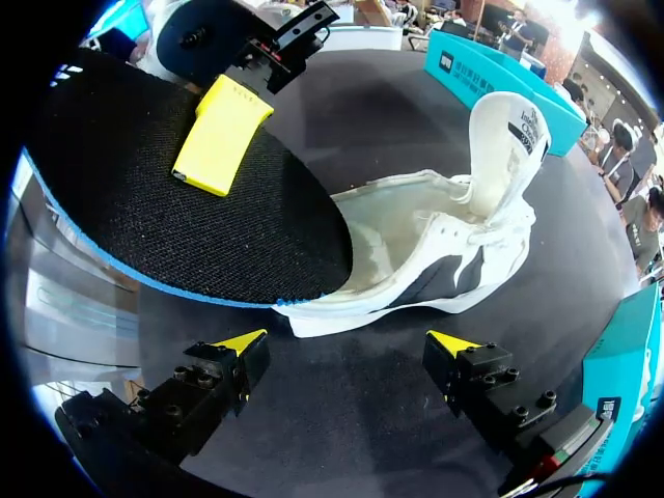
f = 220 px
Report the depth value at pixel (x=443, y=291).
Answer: 145 mm
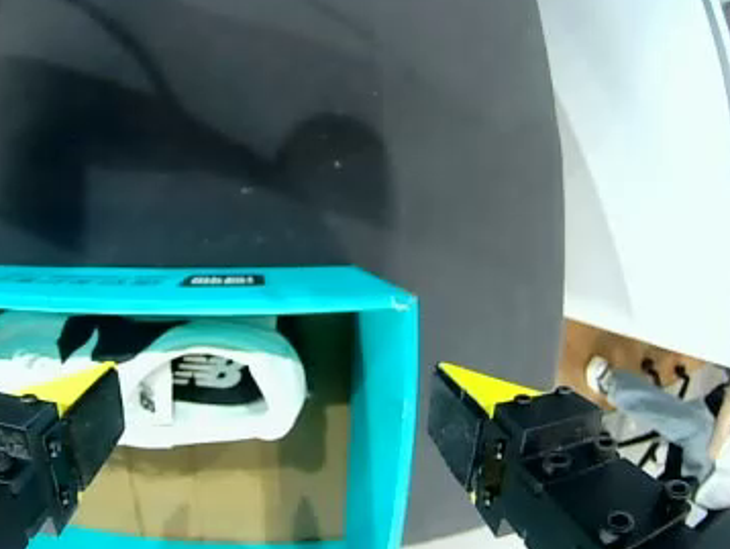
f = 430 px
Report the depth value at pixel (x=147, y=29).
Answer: 302 mm
